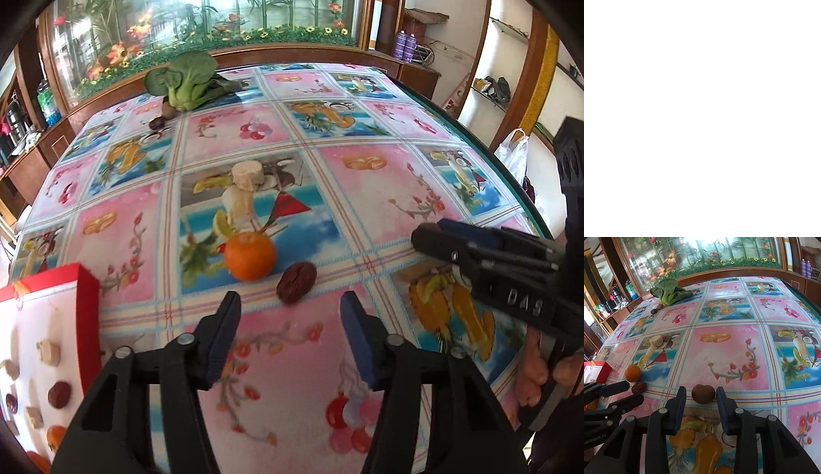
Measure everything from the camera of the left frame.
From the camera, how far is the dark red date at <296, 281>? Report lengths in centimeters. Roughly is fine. 13cm
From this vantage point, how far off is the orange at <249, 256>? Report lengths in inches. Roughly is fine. 5in
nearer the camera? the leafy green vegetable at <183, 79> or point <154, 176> Point <154, 176>
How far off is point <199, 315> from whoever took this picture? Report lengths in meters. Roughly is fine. 0.13m
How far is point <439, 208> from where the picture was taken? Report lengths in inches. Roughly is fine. 7in
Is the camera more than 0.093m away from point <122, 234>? Yes
